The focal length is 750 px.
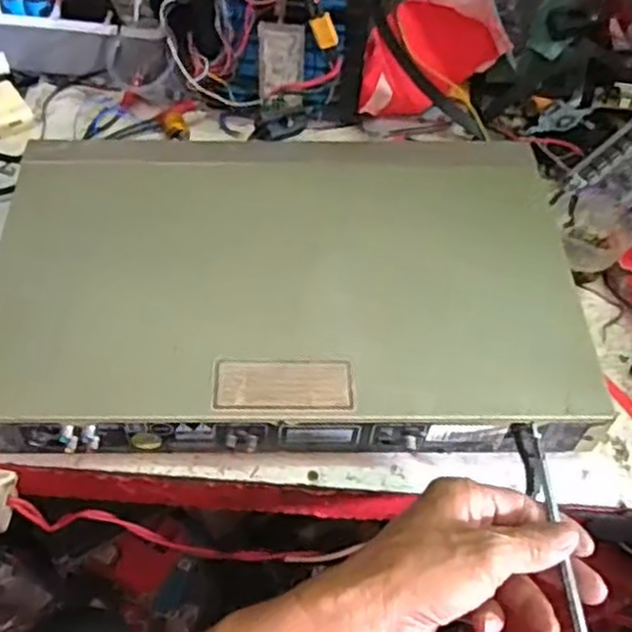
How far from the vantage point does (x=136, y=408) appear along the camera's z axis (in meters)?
0.467

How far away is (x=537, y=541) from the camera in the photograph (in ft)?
1.357

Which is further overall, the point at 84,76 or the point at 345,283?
the point at 84,76

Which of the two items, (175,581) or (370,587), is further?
(175,581)

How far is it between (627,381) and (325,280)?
0.232 metres

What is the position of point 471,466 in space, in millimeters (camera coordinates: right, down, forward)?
(105, 102, 507)

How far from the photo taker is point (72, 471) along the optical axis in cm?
49.2

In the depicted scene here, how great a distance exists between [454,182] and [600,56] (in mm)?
225

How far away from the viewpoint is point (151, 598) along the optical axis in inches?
33.52

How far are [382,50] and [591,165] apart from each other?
0.205 metres

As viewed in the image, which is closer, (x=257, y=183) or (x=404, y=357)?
(x=404, y=357)

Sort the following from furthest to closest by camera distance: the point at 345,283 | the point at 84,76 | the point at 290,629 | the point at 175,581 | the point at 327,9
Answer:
the point at 175,581 → the point at 84,76 → the point at 327,9 → the point at 345,283 → the point at 290,629

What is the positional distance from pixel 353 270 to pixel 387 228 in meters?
0.049

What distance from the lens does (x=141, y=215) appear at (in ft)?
1.887

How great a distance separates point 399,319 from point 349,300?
39 mm

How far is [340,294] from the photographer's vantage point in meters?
0.534

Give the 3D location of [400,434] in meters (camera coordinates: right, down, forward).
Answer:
(0.054, 0.077, 0.481)

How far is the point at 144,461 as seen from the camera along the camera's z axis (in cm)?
49.1

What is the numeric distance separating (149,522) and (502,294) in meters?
0.523

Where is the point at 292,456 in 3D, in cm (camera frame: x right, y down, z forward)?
(-1.6, 9.5, 50.2)

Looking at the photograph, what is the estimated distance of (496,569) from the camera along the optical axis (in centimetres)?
38.8

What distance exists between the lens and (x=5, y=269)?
1.712 ft

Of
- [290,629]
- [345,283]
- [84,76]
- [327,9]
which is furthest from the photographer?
[84,76]
